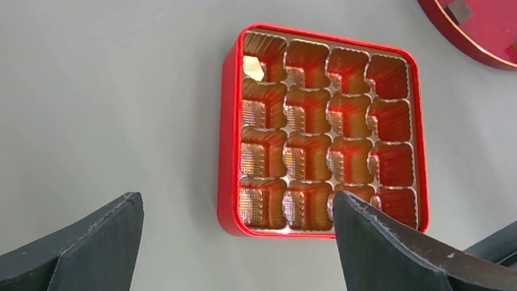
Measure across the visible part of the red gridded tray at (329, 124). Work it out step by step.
Real size ≈ 19.2 cm
Edge pixels: (221, 130), (422, 134)
Size in the image = sqrt((422 - 221)^2 + (134 - 130)^2) = 201 px
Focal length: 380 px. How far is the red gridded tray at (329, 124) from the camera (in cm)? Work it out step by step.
Distance = focal length * real size / size in the image = 380 * 19.2 / 201 = 36.3 cm
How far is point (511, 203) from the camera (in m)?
0.449
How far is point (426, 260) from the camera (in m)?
0.080
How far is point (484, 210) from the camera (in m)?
0.436
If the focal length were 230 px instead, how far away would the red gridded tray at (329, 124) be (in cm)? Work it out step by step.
Distance = focal length * real size / size in the image = 230 * 19.2 / 201 = 22.0 cm
